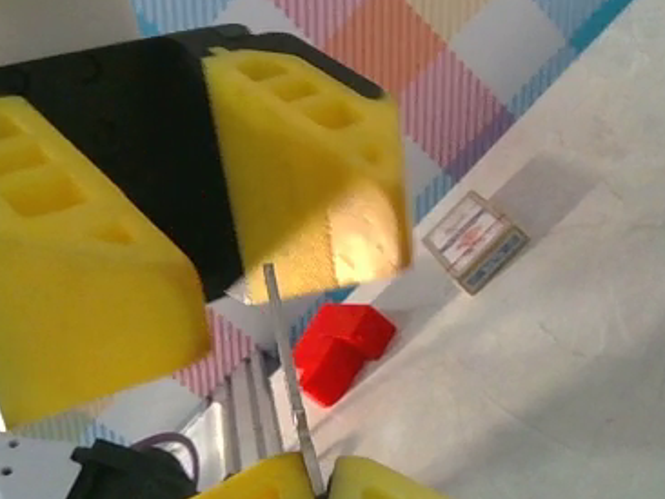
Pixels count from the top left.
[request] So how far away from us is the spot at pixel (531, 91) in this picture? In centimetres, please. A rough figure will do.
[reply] About 71 centimetres.
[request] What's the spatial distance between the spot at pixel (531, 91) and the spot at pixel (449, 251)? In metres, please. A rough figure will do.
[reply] About 0.26 metres.
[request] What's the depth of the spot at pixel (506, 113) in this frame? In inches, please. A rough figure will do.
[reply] About 28 inches.
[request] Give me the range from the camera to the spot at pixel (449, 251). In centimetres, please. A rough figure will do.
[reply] About 54 centimetres.
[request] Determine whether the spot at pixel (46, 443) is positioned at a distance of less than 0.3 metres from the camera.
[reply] No.
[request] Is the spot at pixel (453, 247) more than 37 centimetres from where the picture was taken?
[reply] Yes.
